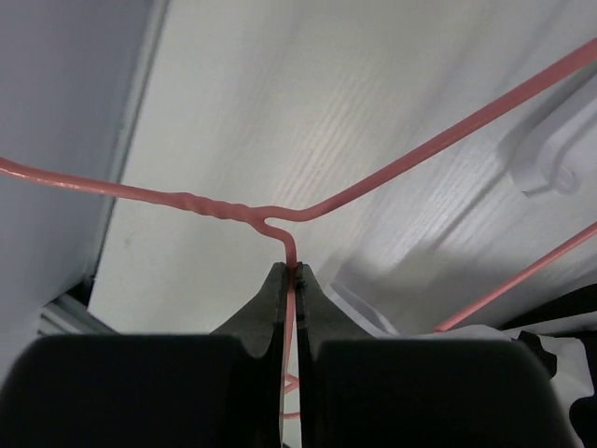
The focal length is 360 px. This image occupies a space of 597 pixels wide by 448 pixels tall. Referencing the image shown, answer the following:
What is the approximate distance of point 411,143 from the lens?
213 millimetres

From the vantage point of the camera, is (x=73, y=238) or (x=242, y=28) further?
(x=73, y=238)

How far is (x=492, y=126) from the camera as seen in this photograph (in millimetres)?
197

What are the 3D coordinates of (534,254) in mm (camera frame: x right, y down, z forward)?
(140, 16, 215)

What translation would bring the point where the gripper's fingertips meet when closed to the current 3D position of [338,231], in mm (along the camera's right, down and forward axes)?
(28, -16, 99)

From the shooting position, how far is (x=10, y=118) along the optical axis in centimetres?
22.7

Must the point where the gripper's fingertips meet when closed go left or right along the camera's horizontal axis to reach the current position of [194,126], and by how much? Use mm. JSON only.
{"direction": "left", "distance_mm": 71}

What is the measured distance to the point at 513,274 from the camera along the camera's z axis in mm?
223

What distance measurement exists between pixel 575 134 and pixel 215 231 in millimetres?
228

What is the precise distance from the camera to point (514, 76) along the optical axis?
186 millimetres

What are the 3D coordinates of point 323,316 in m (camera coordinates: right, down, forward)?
(0.006, 0.022, 0.090)

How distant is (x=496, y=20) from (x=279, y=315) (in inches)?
7.29

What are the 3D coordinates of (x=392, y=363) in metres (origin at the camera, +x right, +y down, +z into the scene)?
(0.008, 0.012, 0.032)

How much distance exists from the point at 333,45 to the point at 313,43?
1.2 cm

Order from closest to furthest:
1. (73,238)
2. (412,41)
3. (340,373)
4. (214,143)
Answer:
(340,373) < (412,41) < (214,143) < (73,238)

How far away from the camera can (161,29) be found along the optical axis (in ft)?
0.770

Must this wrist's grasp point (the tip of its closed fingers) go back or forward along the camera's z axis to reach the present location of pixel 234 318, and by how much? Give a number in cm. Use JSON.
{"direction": "back", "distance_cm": 5.9}

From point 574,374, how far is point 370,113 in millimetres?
176

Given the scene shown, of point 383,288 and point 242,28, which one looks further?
point 383,288

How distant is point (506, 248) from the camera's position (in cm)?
21.9

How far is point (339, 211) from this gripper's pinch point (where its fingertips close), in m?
0.101

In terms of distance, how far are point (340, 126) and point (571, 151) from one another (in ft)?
0.391

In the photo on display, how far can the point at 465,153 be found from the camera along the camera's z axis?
206 mm

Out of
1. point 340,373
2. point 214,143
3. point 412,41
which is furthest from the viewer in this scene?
point 214,143

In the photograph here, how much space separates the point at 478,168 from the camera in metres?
0.207

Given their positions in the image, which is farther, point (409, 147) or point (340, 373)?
point (409, 147)

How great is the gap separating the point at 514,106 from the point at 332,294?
0.535ft
